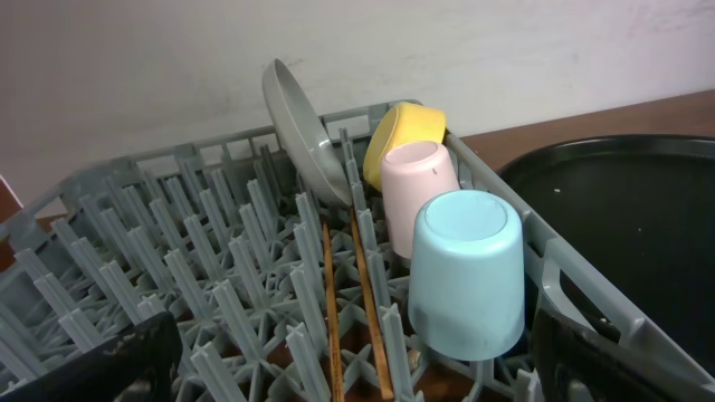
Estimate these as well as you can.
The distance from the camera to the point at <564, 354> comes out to 3.2in.
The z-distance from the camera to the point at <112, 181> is 20.1in.
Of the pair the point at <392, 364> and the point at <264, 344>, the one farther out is the point at <264, 344>.
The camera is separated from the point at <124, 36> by 20.4in.
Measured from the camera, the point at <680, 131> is 20.3in away.
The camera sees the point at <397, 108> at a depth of 15.7in.
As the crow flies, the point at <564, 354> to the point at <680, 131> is 24.3in.
